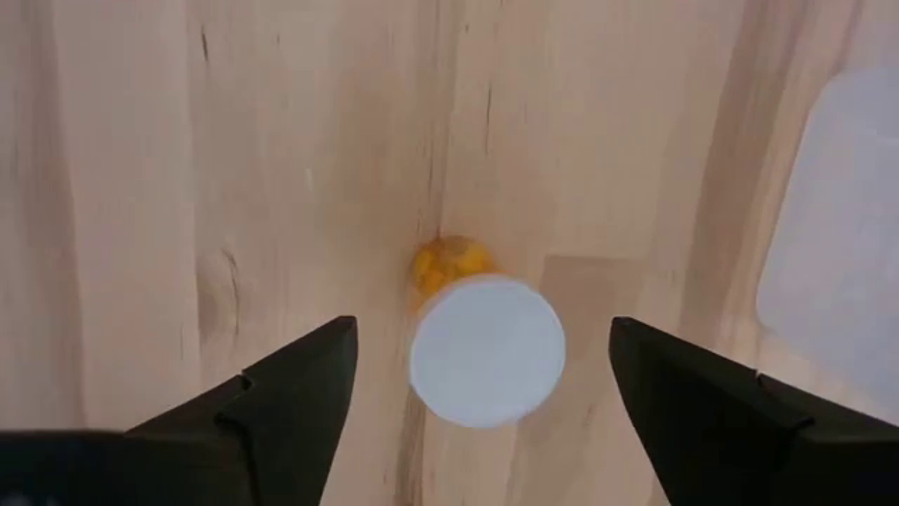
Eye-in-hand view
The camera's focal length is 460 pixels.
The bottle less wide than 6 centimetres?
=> yep
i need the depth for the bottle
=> 12.6 centimetres
